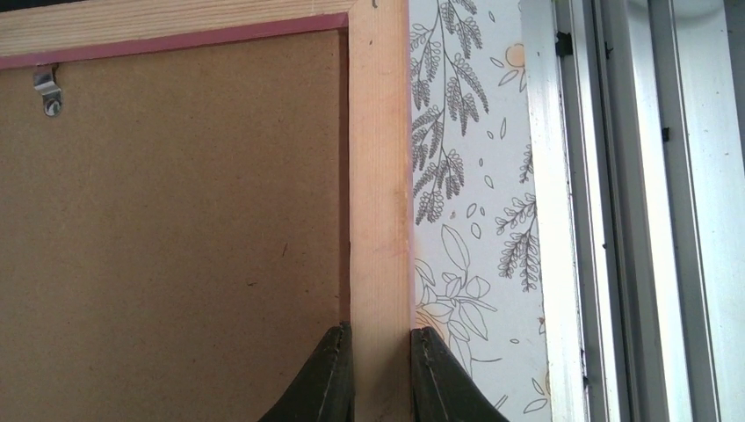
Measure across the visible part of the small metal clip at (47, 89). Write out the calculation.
Physical span ≈ 1.6 cm
Edges: (44, 66), (51, 116)
Span in pixels = √((51 - 44)² + (116 - 66)²) = 50 px
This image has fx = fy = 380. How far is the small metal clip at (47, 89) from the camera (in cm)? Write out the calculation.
Distance = focal length × physical span / span in pixels = 380 × 1.6 / 50 = 12.2 cm
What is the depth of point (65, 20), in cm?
12.1
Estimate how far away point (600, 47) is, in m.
0.173
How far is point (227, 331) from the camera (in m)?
0.116
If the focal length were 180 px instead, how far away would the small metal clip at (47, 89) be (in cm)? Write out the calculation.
Distance = focal length × physical span / span in pixels = 180 × 1.6 / 50 = 5.8 cm
